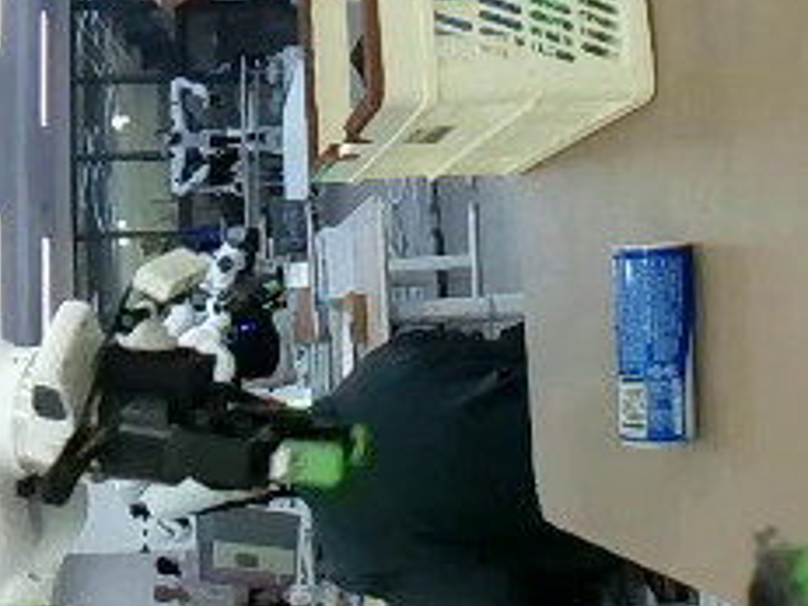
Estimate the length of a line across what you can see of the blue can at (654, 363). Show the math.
Physical size ~ 13.3 cm
Edge pixels: (654, 246), (654, 446)
Apparent size = 446 - 246 = 200 px
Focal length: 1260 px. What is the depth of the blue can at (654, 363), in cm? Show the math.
Distance from the camera = focal length * physical size / apparent size = 1260 * 13.3 / 200 = 83.8 cm
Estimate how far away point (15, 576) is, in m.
0.80
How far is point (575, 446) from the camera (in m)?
1.10
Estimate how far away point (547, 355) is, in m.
1.19
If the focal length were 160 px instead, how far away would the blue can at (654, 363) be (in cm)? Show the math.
Distance from the camera = focal length * physical size / apparent size = 160 * 13.3 / 200 = 10.6 cm
